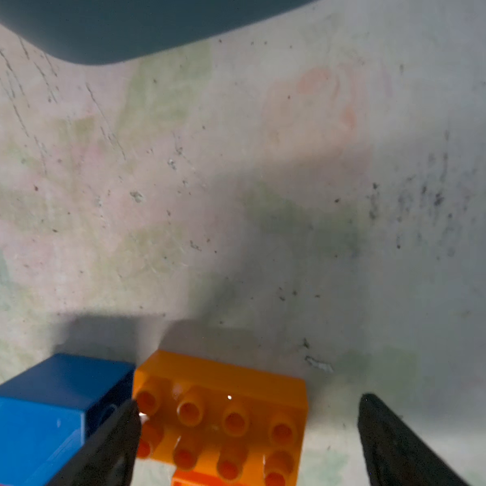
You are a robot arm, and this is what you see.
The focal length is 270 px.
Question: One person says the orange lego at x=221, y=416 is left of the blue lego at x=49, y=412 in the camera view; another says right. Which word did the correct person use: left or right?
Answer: right

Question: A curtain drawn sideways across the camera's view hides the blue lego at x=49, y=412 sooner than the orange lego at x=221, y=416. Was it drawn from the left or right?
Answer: left

